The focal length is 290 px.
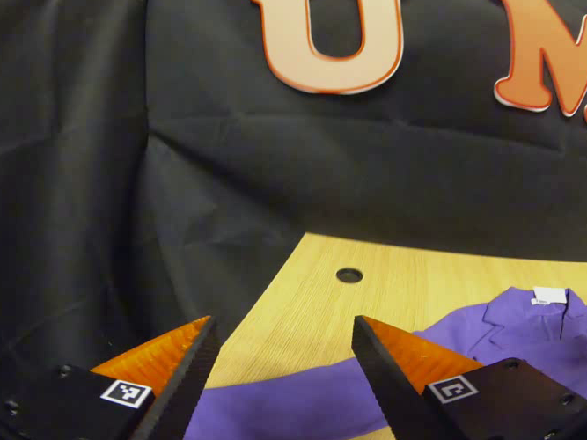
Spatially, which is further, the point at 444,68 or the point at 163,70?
the point at 163,70

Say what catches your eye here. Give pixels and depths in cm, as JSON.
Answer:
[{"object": "table", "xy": [335, 293], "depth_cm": 54.1}, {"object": "sleeve", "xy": [283, 407], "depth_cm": 29.7}]

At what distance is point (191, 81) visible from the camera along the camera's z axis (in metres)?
0.610

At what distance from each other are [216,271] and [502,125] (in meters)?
0.842

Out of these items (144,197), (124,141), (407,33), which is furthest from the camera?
(144,197)

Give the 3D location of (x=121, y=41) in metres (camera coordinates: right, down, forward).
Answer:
(-0.420, -0.494, 0.462)

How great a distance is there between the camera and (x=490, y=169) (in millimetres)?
481

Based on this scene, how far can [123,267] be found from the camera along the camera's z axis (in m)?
0.659

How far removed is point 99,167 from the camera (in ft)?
1.740

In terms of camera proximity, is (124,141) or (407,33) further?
(124,141)

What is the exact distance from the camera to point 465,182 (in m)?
0.523

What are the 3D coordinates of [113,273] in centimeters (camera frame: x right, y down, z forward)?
(-46.6, 16.6, 61.5)

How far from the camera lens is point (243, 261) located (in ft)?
2.670

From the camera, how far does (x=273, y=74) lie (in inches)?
21.40

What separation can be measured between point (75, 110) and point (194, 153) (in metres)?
0.350

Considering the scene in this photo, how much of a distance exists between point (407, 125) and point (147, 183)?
0.677 meters

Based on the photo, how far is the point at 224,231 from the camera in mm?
800

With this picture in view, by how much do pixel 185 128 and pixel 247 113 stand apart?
0.190m
